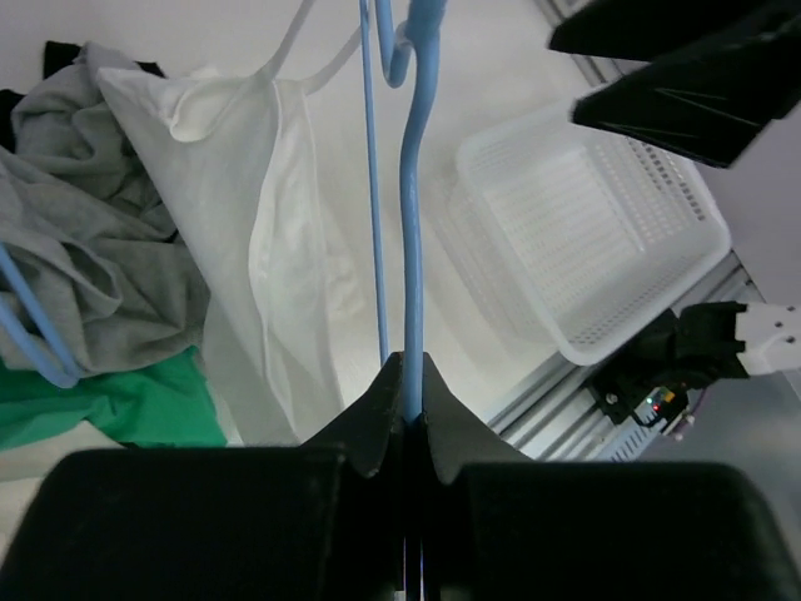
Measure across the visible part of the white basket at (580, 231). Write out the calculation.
True span ~ 27.2 cm
Opposite edges: (497, 127), (653, 318)
Apparent span = sqrt((653 - 497)**2 + (318 - 127)**2) = 247 px
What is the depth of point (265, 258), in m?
0.26
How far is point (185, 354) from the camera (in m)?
0.41
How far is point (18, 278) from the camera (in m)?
0.25
